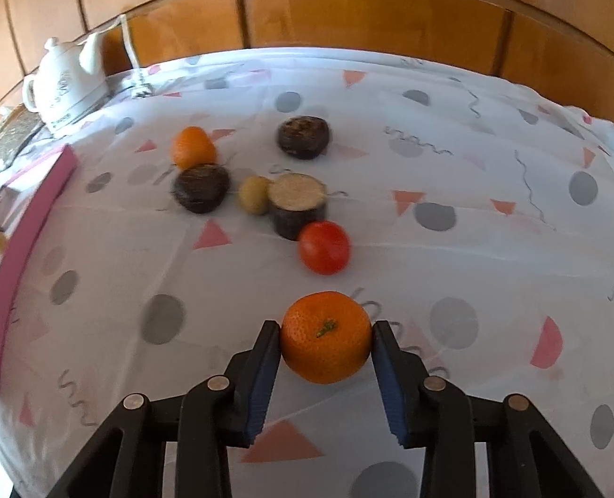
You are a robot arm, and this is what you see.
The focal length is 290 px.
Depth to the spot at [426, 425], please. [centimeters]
6.0 centimeters
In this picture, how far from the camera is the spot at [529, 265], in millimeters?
153 millimeters
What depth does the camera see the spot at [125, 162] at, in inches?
9.7 inches
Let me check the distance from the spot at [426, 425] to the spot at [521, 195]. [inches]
8.8 inches
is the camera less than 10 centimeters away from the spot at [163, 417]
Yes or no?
yes
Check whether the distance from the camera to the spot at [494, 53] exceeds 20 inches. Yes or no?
no
